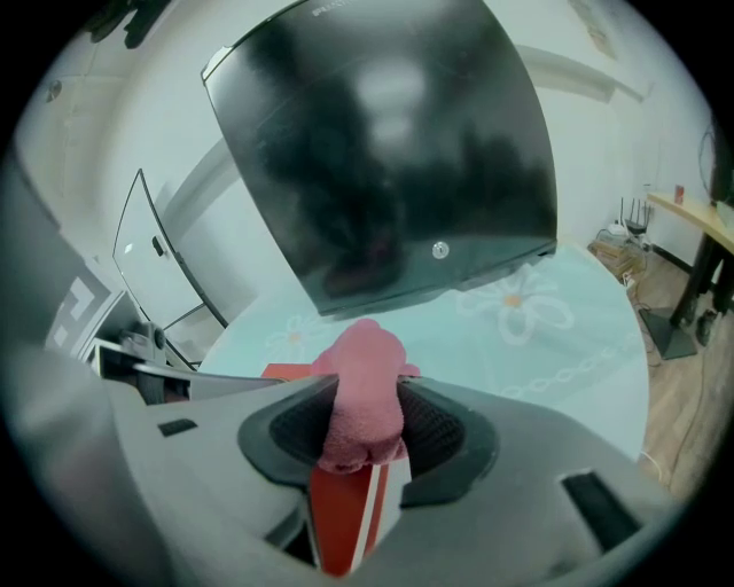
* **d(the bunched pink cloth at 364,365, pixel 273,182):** 21.7cm
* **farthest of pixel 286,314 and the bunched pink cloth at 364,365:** pixel 286,314
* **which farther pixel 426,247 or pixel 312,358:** pixel 312,358
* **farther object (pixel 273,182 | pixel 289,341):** pixel 289,341
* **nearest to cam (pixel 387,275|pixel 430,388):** pixel 430,388
